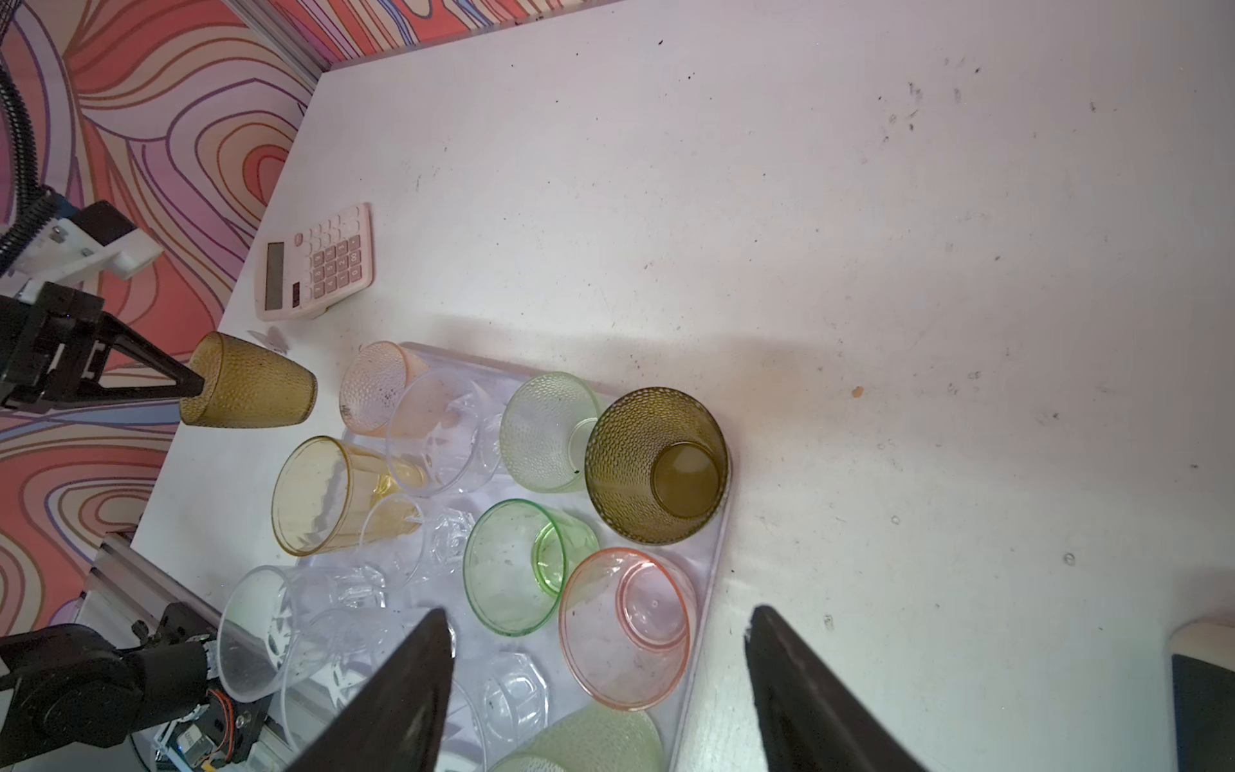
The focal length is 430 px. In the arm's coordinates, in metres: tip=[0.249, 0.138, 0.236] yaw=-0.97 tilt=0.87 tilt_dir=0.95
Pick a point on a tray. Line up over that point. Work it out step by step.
Tray: at (696, 553)
Where the gripper would land: (713, 573)
Error right in the image ≈ -0.010 m
Error up in the image ≈ 0.012 m
Image right, in the arm's axes = (cos(yaw), sin(yaw)) = (cos(-0.97), sin(-0.97)) = (0.565, -0.825)
Image up, in the arm's axes = (-sin(yaw), cos(yaw)) = (0.825, 0.565)
Move = error right · image right + error up · image up = -0.010 · (0.565, -0.825) + 0.012 · (0.825, 0.565) = (0.004, 0.015) m
New position = tip + move = (0.249, 0.138) + (0.004, 0.015) = (0.253, 0.153) m
Distance to move = √(0.004² + 0.015²) = 0.016 m
Already lined up (within 0.02 m)? 0.016 < 0.02, so yes
